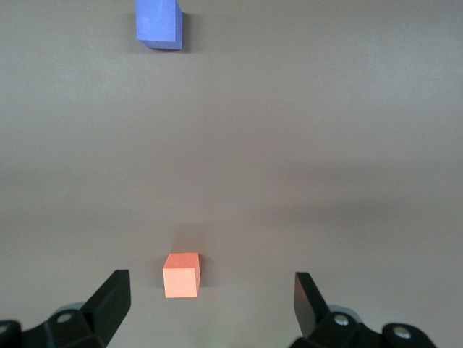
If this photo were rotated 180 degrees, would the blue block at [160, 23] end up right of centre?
yes
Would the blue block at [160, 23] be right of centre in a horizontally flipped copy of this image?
yes
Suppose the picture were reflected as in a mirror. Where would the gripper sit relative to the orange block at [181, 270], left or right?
left
